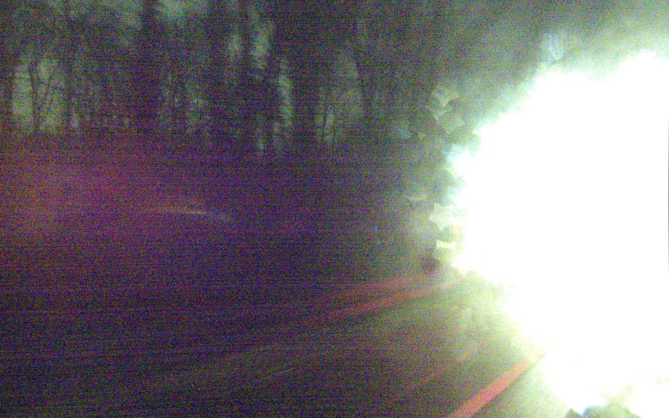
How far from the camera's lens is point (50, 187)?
5.13 meters

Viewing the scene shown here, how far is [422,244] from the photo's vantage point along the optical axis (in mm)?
9749

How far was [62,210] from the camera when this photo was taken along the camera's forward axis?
4711 mm

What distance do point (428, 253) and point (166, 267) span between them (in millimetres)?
7066

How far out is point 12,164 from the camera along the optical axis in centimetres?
428

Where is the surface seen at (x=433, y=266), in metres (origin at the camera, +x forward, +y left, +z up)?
(10.38, -3.09, -1.77)

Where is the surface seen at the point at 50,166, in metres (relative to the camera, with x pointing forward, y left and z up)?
(4.96, 4.01, 0.53)

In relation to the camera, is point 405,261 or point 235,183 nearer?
point 235,183

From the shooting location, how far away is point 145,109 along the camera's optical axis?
6117mm

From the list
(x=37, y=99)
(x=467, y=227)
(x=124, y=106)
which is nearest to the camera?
(x=124, y=106)

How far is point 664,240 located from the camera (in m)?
14.4

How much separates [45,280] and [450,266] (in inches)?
396

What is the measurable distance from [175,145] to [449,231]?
29.9ft

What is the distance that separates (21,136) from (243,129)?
1415 cm

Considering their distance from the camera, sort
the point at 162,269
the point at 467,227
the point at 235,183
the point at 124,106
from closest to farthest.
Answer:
the point at 124,106, the point at 235,183, the point at 162,269, the point at 467,227

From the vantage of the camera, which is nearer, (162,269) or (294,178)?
(294,178)

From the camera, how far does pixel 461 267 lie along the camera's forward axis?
32.6 ft

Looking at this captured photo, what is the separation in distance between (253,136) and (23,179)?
1422 cm

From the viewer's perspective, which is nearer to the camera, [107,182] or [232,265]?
[107,182]

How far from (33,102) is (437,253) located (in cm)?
1087

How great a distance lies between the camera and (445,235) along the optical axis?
12.9m

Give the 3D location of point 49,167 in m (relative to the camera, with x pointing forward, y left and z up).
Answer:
(4.85, 3.93, 0.51)

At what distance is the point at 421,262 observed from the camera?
31.0 ft
